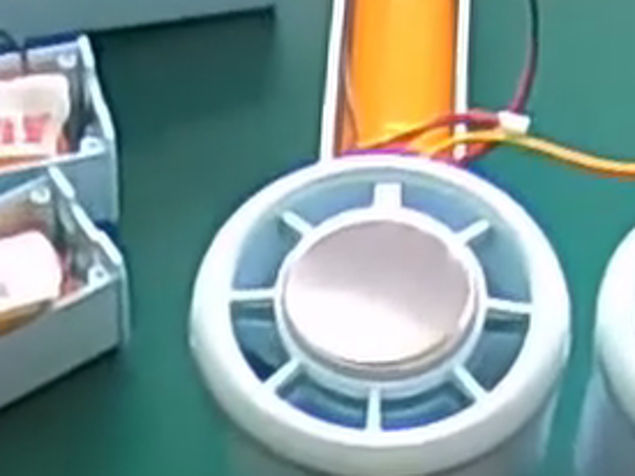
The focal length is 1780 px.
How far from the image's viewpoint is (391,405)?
26.8 cm

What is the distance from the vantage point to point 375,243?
278mm

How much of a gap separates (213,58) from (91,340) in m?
0.074

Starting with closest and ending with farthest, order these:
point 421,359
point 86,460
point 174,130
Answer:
point 421,359 < point 86,460 < point 174,130

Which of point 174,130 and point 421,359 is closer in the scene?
point 421,359

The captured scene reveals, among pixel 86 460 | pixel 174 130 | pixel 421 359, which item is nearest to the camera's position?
pixel 421 359

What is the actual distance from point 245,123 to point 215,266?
9.8 centimetres

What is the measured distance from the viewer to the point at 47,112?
0.327 meters

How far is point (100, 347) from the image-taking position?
1.089 ft

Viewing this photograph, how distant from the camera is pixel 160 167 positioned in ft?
1.225

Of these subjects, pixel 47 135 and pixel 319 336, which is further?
pixel 47 135

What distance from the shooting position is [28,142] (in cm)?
32.7

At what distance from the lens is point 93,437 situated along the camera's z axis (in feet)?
1.074

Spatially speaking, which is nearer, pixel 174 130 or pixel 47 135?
pixel 47 135

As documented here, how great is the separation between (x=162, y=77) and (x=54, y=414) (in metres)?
0.081

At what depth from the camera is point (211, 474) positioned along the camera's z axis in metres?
0.324

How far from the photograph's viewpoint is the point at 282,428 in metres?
0.265

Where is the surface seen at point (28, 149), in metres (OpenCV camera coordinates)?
(-0.052, -0.016, 0.327)

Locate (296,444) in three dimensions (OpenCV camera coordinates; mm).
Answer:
(-3, 31, 265)

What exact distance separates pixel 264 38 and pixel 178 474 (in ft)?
0.325

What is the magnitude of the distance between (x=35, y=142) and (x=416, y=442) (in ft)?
0.342

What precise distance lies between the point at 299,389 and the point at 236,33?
12.3cm

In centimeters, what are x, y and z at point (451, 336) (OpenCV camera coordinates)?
(2.0, 1.5, 27.1)
